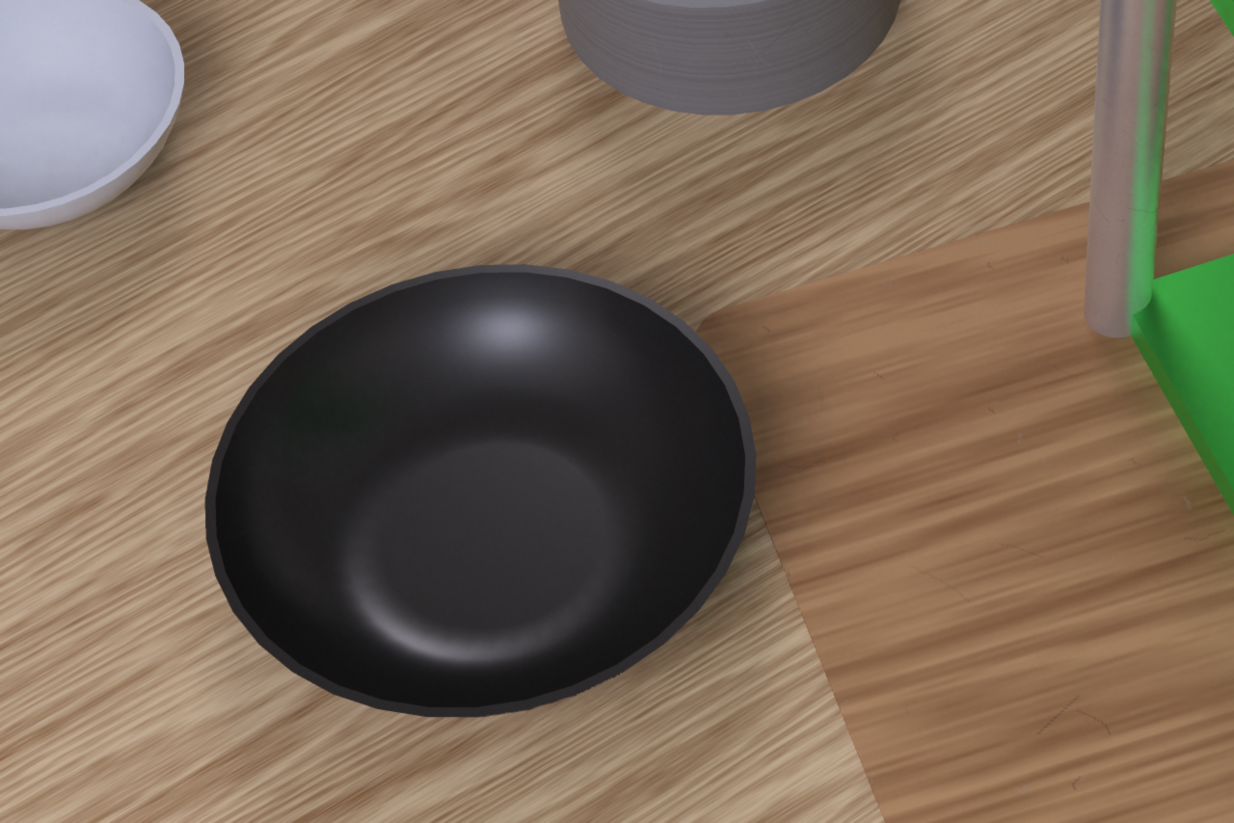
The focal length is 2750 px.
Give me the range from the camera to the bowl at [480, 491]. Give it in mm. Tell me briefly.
795 mm from the camera.

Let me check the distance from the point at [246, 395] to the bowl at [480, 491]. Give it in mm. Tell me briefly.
About 73 mm apart.

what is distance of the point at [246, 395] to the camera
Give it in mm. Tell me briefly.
790 mm or so.

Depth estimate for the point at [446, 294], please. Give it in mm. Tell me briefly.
811 mm from the camera.

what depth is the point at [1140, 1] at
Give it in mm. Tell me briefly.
Approximately 700 mm.

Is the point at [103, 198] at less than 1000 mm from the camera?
Yes

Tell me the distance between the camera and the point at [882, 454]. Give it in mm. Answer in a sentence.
The camera is 792 mm from the point at [882, 454].

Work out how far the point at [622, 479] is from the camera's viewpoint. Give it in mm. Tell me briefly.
Somewhere near 793 mm.

